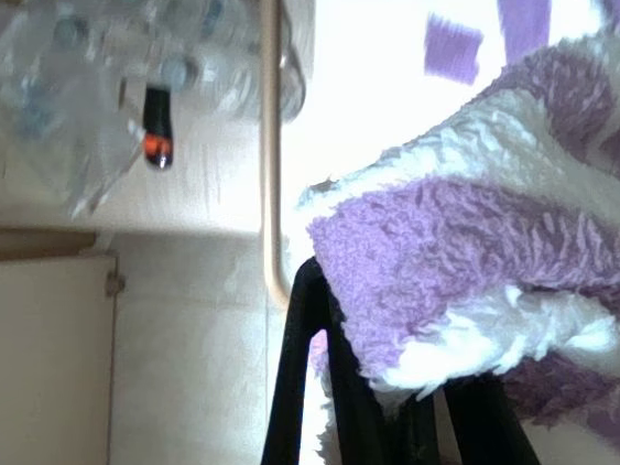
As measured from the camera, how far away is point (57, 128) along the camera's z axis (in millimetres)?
1080

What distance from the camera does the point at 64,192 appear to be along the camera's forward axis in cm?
109.1

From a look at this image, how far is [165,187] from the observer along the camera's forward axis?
0.989 meters

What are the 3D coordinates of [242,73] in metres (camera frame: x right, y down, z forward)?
(-0.072, -0.167, 0.777)

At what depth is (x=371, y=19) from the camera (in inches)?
15.13

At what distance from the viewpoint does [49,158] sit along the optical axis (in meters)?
1.099

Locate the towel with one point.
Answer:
(536,249)

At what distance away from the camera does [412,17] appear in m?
0.372

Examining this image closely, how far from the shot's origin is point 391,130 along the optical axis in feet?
1.237

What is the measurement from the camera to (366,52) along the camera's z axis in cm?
38.6
